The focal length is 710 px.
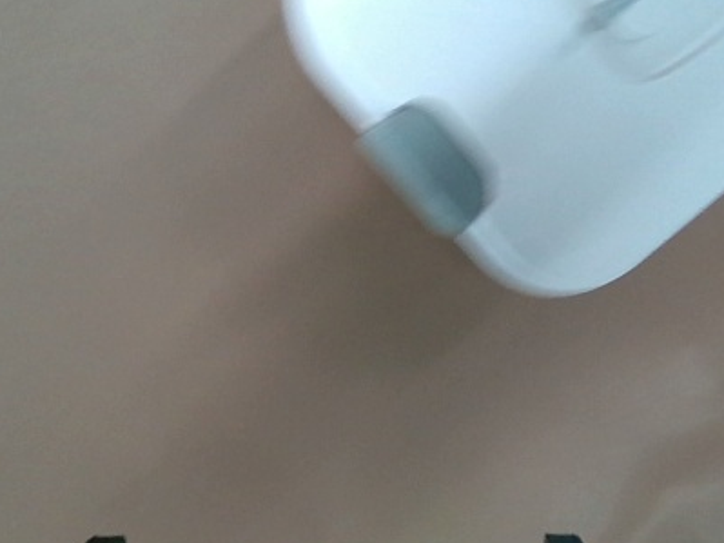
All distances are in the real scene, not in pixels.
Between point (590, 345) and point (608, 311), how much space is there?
3.1cm

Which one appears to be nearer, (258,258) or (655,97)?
(655,97)

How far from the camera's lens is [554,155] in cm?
34.5

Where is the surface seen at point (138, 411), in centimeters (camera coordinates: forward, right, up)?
(50.7, -16.0, -10.1)

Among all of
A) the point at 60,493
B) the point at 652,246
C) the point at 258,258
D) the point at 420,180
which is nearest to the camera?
the point at 420,180

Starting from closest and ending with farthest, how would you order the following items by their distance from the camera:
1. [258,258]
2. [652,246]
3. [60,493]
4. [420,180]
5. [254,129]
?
[420,180]
[652,246]
[254,129]
[258,258]
[60,493]

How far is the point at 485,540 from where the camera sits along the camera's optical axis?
0.605 m

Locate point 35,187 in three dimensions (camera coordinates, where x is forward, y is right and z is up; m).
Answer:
(0.443, -0.203, 0.052)

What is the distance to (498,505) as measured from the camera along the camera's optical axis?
594 millimetres

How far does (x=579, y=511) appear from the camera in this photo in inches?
24.16

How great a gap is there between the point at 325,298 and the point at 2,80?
24.2cm

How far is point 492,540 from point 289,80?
42.1cm

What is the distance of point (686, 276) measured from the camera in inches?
21.53

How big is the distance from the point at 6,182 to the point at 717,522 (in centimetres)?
66.2

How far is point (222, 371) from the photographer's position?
50.7 centimetres

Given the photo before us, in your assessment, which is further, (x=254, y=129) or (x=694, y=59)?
(x=254, y=129)

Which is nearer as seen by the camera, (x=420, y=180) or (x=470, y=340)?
(x=420, y=180)

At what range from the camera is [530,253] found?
35.8 centimetres

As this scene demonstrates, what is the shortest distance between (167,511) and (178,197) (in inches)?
9.76

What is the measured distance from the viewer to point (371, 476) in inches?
22.08

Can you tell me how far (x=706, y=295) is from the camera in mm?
556

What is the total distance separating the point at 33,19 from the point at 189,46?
0.288 feet

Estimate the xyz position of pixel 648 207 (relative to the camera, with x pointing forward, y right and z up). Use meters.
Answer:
(0.363, 0.150, 0.033)
